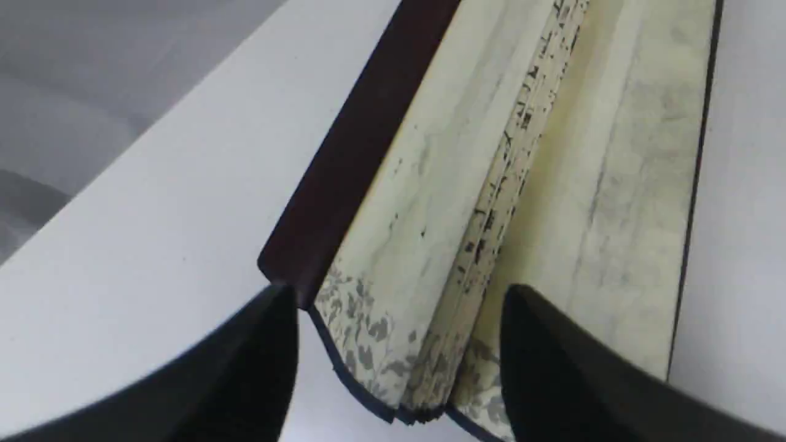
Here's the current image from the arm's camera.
<question>How far do the arm's fingertips sit from the dark strip at pixel (x=301, y=247) in m?</question>
<answer>0.085 m</answer>
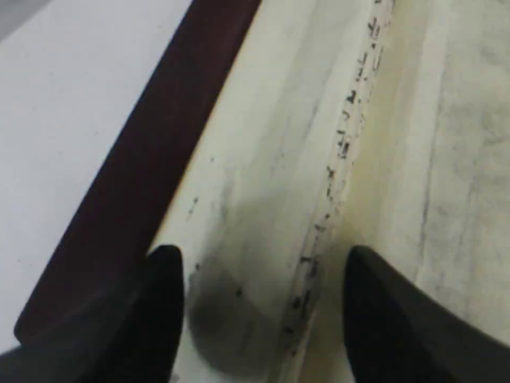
<question>How far do the arm's fingertips sit from the dark strip at pixel (x=107, y=240) in m?</question>
<answer>0.051 m</answer>
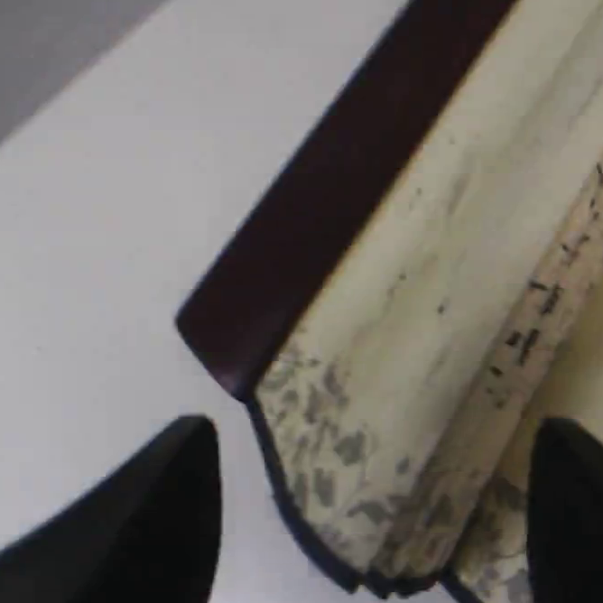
<question>How far do the arm's fingertips sit from the dark strip at pixel (x=251, y=299) in m?</question>
<answer>0.079 m</answer>
